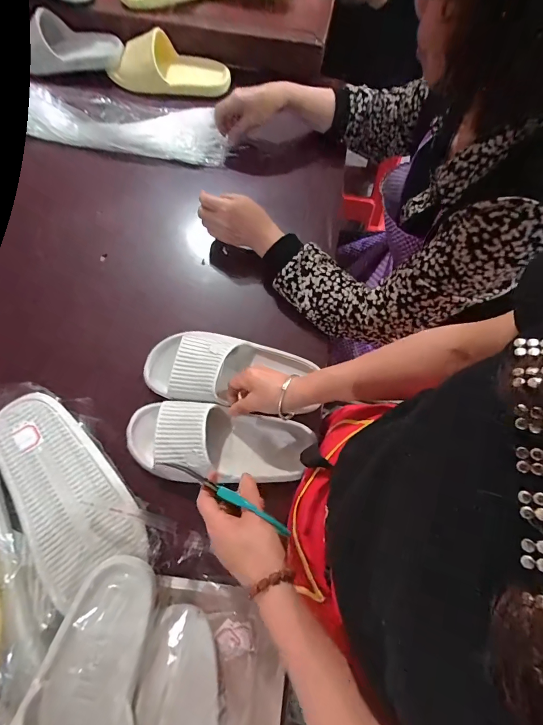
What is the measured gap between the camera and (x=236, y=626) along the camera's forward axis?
1.458ft

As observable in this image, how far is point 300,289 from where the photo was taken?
0.56m

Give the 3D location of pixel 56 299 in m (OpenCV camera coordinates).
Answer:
(-0.438, -0.128, 0.726)

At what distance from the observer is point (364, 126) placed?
674mm

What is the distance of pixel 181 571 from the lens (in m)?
0.47

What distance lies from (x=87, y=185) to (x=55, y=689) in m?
0.74

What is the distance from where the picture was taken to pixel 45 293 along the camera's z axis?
0.71m

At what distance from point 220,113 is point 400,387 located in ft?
1.96

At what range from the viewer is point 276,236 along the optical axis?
0.57 m

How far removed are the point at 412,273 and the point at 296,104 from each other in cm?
41.9

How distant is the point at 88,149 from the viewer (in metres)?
0.70

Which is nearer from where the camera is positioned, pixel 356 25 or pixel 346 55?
pixel 356 25

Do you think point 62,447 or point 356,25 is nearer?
point 62,447

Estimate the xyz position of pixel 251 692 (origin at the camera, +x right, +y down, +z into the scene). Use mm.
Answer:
(-23, 389, 420)

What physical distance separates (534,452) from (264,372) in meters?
0.34

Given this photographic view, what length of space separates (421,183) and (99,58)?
2.348ft

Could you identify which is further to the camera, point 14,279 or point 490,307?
point 14,279

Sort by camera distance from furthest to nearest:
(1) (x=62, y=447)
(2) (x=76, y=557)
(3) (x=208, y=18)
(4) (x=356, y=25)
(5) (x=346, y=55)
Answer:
(5) (x=346, y=55)
(4) (x=356, y=25)
(3) (x=208, y=18)
(1) (x=62, y=447)
(2) (x=76, y=557)

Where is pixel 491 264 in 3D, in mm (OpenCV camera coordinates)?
(258, -115, 418)

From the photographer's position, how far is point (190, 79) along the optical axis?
31.44 inches

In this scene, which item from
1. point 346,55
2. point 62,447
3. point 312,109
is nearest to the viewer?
point 62,447

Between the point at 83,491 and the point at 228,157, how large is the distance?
63.8cm

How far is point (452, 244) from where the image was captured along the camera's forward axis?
1.417 ft
